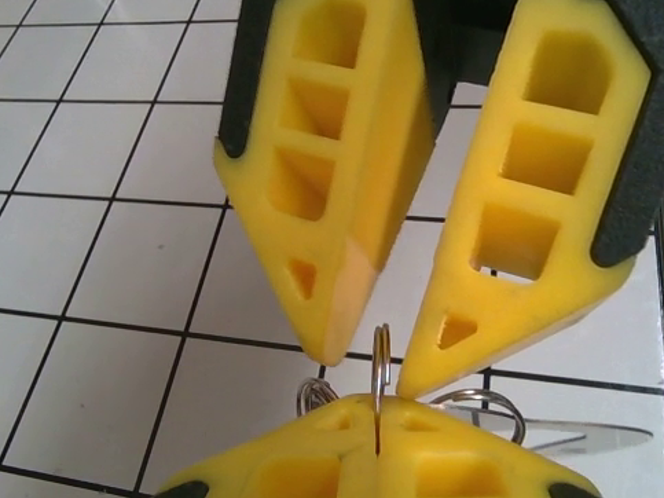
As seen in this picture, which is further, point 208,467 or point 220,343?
point 220,343

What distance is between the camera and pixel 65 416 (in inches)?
14.58

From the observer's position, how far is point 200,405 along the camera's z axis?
13.88 inches

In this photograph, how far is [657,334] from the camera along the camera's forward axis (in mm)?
306

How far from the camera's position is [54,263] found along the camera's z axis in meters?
0.43

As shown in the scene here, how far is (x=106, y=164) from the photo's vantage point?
46.3 centimetres

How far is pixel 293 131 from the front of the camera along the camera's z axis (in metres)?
0.09

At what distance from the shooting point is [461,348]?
0.259ft

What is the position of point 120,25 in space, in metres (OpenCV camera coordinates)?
(-0.211, -0.223, 0.544)

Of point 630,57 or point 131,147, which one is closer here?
point 630,57

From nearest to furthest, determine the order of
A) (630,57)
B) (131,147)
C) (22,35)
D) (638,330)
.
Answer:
(630,57) → (638,330) → (131,147) → (22,35)

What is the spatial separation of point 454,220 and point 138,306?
0.36 meters

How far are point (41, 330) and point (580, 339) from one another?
366 mm

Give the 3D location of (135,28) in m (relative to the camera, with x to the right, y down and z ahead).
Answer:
(-0.193, -0.218, 0.537)

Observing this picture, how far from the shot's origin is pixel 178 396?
0.36 meters

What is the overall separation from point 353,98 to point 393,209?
30mm

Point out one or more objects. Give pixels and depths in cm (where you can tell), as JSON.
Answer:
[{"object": "keyring", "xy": [381, 367]}, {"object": "silver key blade", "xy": [595, 435], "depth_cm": 29.2}]

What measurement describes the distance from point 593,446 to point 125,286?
0.32 metres
